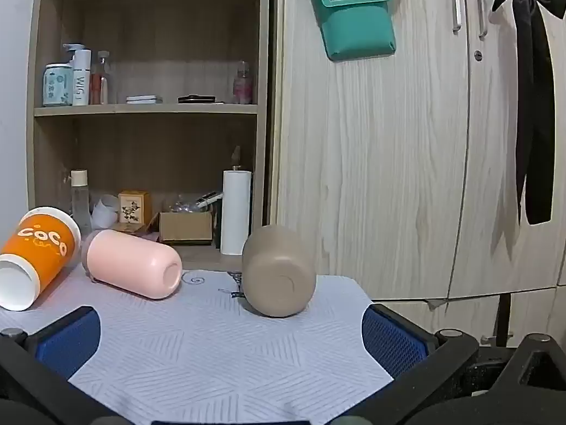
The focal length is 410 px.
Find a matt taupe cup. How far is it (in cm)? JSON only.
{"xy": [278, 273], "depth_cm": 38.5}
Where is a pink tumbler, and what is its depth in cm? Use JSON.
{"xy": [142, 266], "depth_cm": 41.8}
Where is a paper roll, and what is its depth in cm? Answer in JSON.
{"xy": [236, 182], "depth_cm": 84.0}
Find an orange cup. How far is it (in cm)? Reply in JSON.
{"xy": [45, 242], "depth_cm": 41.6}
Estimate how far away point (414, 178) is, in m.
0.710
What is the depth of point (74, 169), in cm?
99.7
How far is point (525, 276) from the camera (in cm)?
76.2
